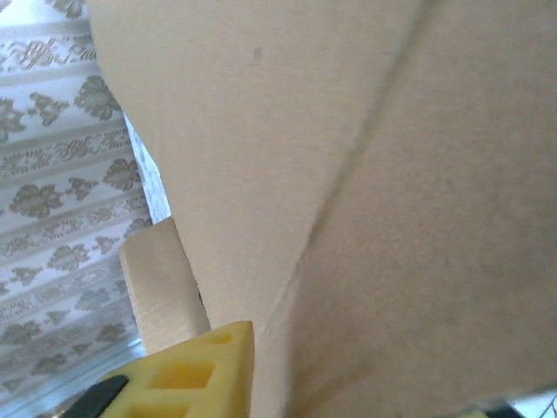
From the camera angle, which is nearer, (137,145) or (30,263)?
(137,145)

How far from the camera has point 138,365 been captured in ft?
0.225

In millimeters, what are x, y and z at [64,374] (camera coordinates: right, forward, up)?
(-514, 799, -393)

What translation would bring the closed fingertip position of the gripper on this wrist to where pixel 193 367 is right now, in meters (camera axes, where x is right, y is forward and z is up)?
(-0.020, -0.022, 0.002)

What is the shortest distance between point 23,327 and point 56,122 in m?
0.435

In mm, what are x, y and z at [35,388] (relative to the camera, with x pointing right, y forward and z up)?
(-564, 771, -413)

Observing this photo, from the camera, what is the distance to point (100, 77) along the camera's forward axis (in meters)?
0.483

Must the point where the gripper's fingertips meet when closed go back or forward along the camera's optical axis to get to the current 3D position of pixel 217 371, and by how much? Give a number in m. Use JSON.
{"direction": "back", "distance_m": 0.027}

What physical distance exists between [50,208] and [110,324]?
371 mm

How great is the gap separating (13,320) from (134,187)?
0.343 meters

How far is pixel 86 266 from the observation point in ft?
2.173

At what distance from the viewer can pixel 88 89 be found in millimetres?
483

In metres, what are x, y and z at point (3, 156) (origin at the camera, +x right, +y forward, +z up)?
(-0.387, 0.469, 0.073)

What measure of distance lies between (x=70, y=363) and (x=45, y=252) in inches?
14.20

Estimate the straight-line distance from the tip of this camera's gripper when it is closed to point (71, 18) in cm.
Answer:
50.7

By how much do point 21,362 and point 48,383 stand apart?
11.6 centimetres

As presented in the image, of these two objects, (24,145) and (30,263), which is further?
(30,263)

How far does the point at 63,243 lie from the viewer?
60.3 centimetres

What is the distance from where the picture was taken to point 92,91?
48.8cm

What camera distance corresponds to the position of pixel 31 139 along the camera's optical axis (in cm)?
47.8

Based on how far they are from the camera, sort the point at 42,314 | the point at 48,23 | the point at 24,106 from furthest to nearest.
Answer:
the point at 42,314, the point at 24,106, the point at 48,23

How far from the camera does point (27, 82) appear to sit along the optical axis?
0.437 meters

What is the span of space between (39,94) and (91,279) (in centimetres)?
38.4

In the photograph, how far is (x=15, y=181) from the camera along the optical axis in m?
0.496

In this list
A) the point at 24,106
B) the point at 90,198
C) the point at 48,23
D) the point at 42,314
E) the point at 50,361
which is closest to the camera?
the point at 48,23

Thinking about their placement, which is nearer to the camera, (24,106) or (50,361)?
(24,106)

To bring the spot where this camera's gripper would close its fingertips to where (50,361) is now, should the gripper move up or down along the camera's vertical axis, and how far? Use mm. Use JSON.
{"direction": "down", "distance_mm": 307}
